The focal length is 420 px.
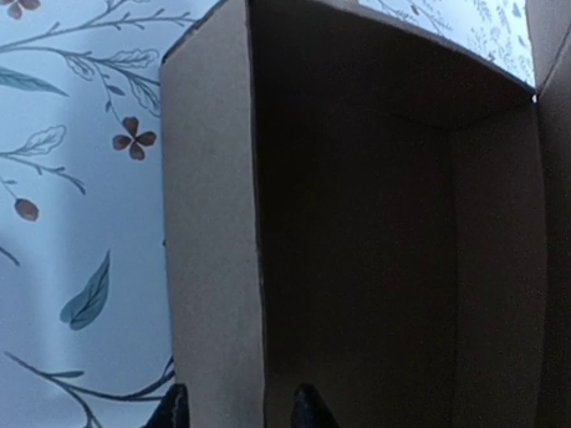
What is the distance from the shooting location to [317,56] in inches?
5.24

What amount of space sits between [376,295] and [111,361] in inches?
4.73

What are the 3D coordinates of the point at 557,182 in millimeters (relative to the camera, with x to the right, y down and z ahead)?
(129, -13, 172)

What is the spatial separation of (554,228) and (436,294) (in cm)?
7.3

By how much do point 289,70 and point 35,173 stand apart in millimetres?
91

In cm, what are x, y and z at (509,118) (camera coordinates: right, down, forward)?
(12.2, -4.9, 20.4)

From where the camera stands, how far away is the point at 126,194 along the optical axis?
0.423 ft

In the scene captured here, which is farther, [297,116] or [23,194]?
[297,116]

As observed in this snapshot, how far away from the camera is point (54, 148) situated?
11.5cm

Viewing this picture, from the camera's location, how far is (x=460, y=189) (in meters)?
0.23

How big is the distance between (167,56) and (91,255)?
0.07 meters

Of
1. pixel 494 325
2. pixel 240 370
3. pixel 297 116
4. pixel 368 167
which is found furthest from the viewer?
pixel 494 325

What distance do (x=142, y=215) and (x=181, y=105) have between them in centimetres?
3.8

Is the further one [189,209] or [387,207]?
[387,207]

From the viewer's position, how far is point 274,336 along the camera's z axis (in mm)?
158

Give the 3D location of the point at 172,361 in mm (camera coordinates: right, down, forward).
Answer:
(-38, 51, 136)

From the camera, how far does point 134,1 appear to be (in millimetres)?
131

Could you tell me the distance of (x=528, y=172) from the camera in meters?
0.20

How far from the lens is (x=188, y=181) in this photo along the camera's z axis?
0.12 meters

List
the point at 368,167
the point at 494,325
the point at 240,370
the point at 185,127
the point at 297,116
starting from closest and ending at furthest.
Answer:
the point at 240,370 < the point at 185,127 < the point at 297,116 < the point at 368,167 < the point at 494,325

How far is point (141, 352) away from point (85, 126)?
7.6cm

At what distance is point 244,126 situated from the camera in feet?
0.30
